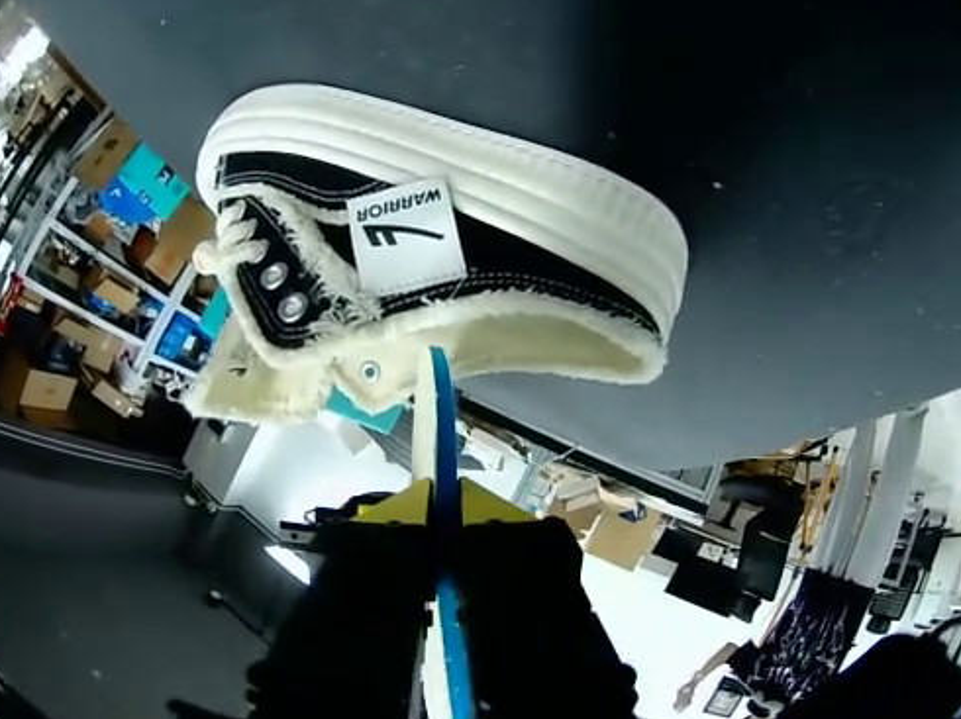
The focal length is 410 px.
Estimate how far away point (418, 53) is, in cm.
11.4
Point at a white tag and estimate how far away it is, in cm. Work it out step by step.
Pixel: (404, 241)
Edge pixels: (354, 250), (456, 226)
Span in pixels = √((456 - 354)² + (250 - 226)²) = 105 px
True span ≈ 3.2 cm
Distance from the camera = focal length · true span / span in pixels = 410 · 3.2 / 105 = 12.5 cm
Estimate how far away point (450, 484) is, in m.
0.099
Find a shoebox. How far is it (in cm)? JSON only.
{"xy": [112, 145], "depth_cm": 99.7}
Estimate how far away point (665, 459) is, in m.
0.470
